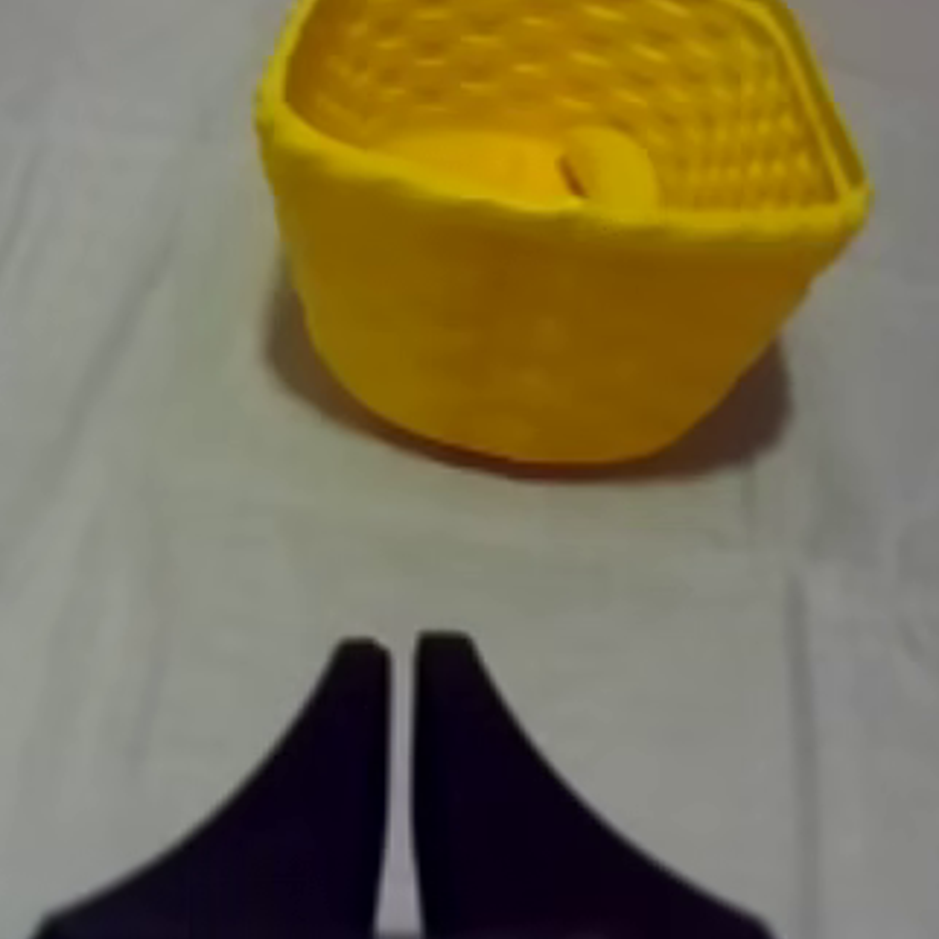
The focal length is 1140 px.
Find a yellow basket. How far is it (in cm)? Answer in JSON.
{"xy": [567, 153], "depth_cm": 48.1}
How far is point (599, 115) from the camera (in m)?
0.47
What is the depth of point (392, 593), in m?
0.32
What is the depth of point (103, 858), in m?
0.26
